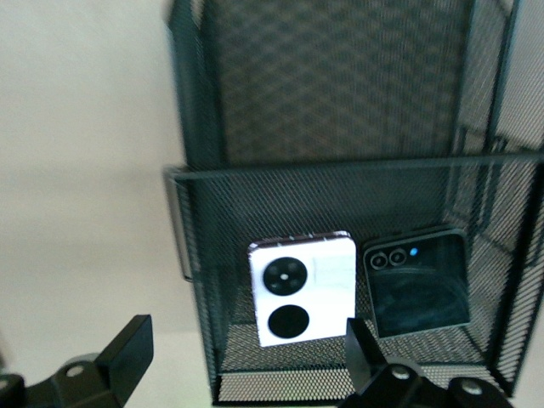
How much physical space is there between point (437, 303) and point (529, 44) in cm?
19.4

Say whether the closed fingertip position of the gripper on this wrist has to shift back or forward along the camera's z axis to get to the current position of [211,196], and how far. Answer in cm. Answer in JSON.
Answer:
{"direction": "forward", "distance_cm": 5.6}

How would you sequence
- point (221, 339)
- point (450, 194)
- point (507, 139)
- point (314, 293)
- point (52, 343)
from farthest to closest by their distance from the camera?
1. point (52, 343)
2. point (450, 194)
3. point (221, 339)
4. point (507, 139)
5. point (314, 293)

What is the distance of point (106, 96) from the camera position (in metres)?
0.326

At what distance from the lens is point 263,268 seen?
220 mm

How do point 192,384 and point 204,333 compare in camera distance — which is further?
point 192,384

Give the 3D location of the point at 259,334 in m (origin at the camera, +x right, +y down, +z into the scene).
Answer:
(-0.011, 0.095, 0.242)

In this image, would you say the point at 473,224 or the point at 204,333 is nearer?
the point at 204,333

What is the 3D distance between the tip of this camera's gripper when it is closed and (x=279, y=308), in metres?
0.072

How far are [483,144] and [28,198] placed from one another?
18.41 inches

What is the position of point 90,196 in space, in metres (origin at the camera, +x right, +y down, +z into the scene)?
(-0.205, -0.010, 0.364)

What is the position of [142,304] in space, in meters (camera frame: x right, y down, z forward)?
(-0.168, 0.127, 0.417)

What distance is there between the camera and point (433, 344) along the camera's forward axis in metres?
0.300

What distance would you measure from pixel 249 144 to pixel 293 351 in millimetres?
204

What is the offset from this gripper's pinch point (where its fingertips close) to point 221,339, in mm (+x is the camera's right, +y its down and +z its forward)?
(-37, 61, 132)

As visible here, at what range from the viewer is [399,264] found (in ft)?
0.761

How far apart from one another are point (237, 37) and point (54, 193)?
0.260 meters

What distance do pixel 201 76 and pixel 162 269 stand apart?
9.34 inches

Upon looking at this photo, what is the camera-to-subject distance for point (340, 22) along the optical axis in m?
0.298

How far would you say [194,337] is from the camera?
0.436m

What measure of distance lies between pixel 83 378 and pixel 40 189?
0.335m

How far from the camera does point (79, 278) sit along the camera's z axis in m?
0.403

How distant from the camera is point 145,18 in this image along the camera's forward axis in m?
0.301

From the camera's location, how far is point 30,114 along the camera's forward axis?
0.332 m

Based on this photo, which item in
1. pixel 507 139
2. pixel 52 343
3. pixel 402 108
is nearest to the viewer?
pixel 507 139

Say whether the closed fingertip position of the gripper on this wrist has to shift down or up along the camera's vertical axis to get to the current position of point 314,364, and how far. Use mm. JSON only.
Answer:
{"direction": "down", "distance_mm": 81}

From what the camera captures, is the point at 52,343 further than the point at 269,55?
Yes
